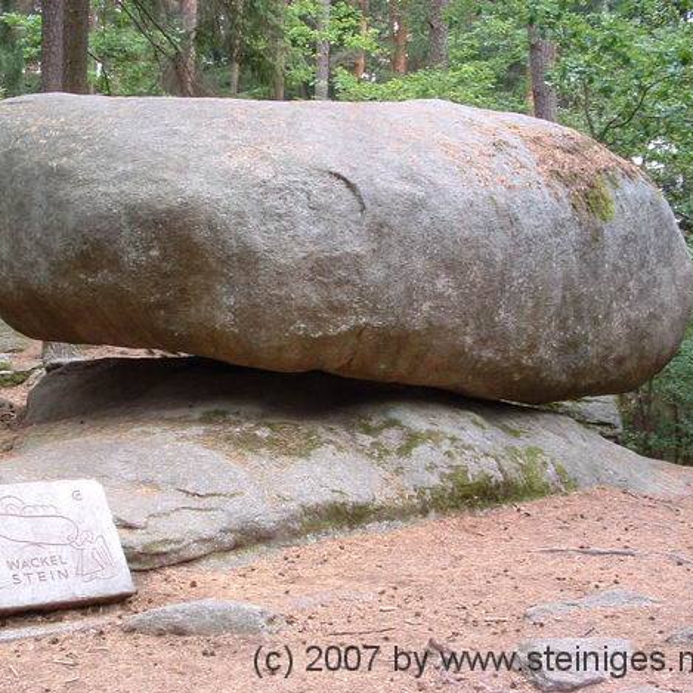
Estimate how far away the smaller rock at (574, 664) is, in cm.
352.7
